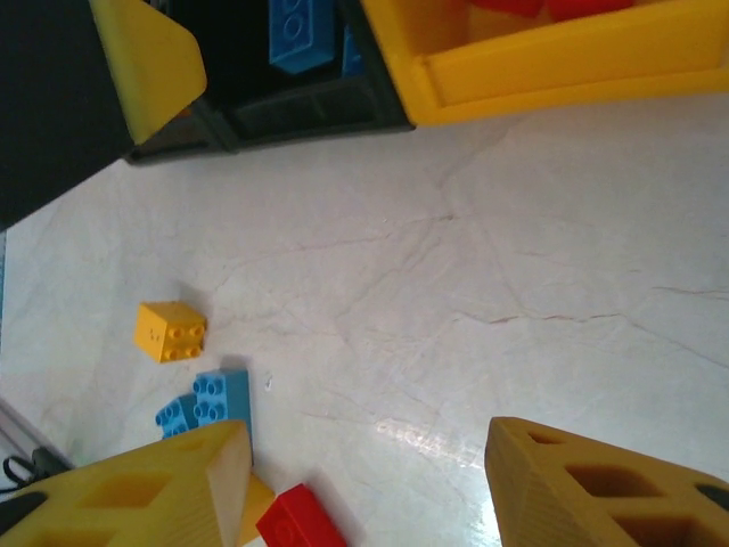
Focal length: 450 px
<question>Would pulling the blue lego at column 175, row 418 toward the red lego at column 297, row 521 mean dragging it to the left in the image?</question>
<answer>no</answer>
<question>If this photo were flipped left-to-right, would the blue brick at column 300, row 23 be to the right or left of the blue lego at column 175, row 418?</question>
<answer>left</answer>
